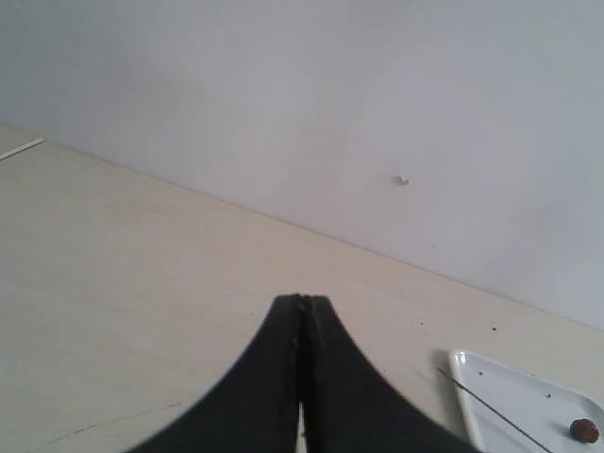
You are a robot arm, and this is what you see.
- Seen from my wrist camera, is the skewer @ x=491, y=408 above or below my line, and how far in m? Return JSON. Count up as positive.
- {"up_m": -0.288}
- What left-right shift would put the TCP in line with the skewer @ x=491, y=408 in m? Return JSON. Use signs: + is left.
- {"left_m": -0.192}
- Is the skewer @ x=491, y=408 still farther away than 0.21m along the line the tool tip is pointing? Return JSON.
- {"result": true}
